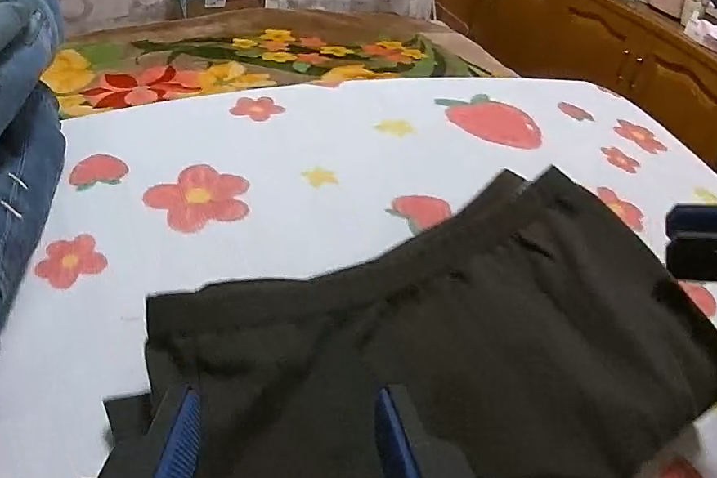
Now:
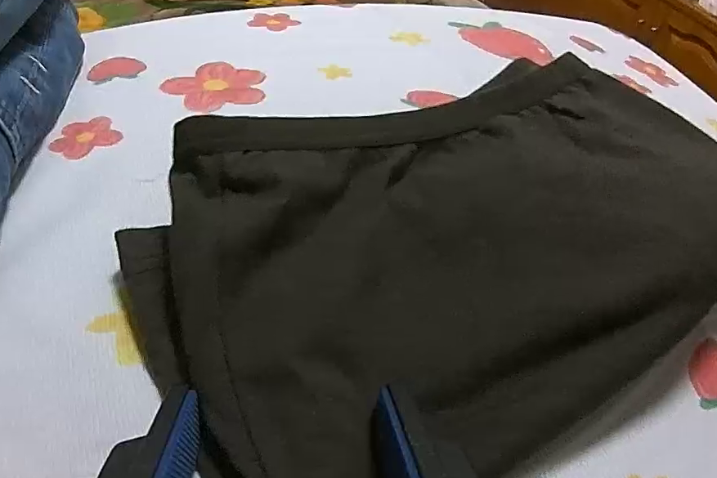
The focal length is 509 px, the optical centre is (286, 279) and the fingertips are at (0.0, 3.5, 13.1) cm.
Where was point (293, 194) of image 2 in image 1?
[267, 376]
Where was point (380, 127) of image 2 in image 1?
[350, 284]
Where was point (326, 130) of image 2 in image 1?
[297, 295]
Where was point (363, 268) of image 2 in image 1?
[344, 436]
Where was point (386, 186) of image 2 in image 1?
[358, 350]
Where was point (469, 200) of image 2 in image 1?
[449, 357]
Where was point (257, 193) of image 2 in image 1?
[232, 377]
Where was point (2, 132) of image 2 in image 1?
out of view
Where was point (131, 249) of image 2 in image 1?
[119, 420]
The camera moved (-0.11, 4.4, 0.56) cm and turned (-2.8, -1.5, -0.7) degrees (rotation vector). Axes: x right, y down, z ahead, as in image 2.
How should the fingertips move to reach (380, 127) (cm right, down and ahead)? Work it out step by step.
Match in image 1: (350, 284)
Lens distortion: small
Without the rotation = (350, 284) rotated by (2.8, 1.5, 0.7) degrees = (364, 260)
Parallax in y = 260 - 127 = 133 px
Pixels from centre = 260 - 279 = -19 px
Depth = (focal length * move down - pixels from centre * move ahead) / parallax = (509 * 4.4 - (-19) * 0.56) / 133 = (2239.6 - (-10.64)) / 133 = 2250.24 / 133 = 16.9 cm
Right of the camera ~ 3.3 cm
Down from the camera ~ -5.3 cm
From the fingertips = (right, down, depth) - fingertips = (3.3, -5.3, 16.9) - (0.0, 3.5, 13.1) = (3.3, -8.8, 3.8) cm
Would the fingertips close on that exact spot? no
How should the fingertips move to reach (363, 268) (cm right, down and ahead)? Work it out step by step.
Match in image 1: (344, 436)
Lens distortion: small
Without the rotation = (344, 436) rotated by (2.8, 1.5, 0.7) degrees = (355, 410)
Parallax in y = 410 - 268 = 142 px
Pixels from centre = 410 - 279 = 131 px
Depth = (focal length * move down - pixels from centre * move ahead) / parallax = (509 * 4.4 - 131 * 0.56) / 142 = (2239.6 - 73.36) / 142 = 2166.24 / 142 = 15.3 cm
Right of the camera = (x - centre x) * depth / focal length = (363 - 286) * 15.3 / 509 = 2.3 cm
Down from the camera = (y - centre y) * depth / focal length = (268 - 279) * 15.3 / 509 = -0.3 cm
From the fingertips = (right, down, depth) - fingertips = (2.3, -0.3, 15.3) - (0.0, 3.5, 13.1) = (2.3, -3.8, 2.2) cm
Would the fingertips close on that exact spot? no
